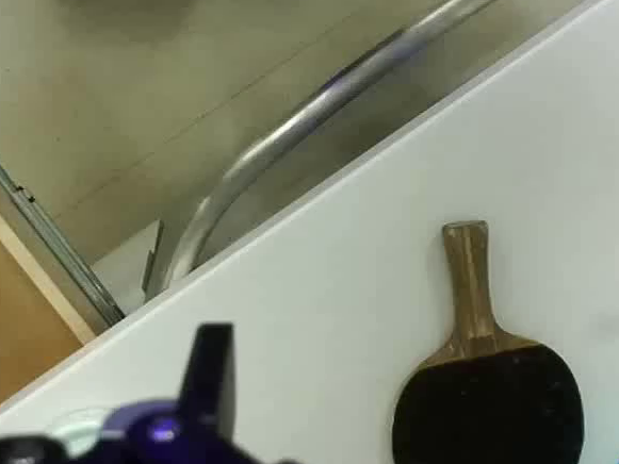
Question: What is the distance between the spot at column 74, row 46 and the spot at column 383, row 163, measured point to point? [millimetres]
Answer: 979 millimetres

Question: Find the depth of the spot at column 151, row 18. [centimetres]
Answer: 139.0 centimetres

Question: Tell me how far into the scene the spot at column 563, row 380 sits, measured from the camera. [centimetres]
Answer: 59.8 centimetres

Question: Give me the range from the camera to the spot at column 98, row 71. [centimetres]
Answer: 138.4 centimetres

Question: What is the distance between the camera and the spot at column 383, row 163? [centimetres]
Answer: 55.3 centimetres

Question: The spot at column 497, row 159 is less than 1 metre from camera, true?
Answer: Yes

